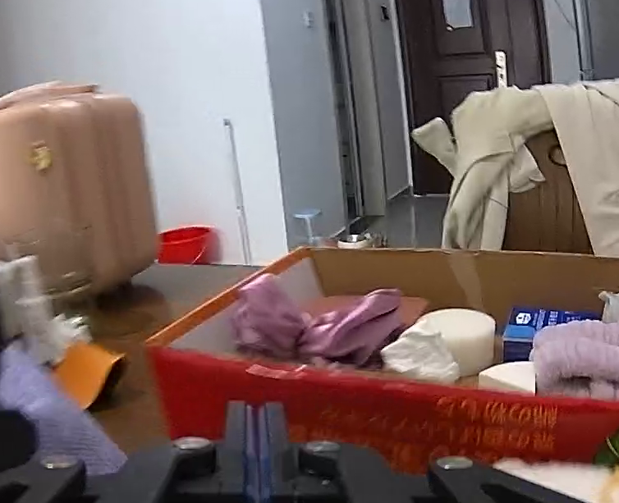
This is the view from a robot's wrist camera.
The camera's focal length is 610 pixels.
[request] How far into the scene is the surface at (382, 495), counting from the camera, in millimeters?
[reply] Approx. 84 mm
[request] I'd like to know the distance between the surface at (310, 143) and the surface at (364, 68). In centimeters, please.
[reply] Approx. 107.3 cm
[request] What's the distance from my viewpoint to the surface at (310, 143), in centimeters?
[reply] Approx. 328.1 cm
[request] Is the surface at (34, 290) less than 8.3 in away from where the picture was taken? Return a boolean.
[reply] False
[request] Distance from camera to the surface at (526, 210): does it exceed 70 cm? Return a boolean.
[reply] True
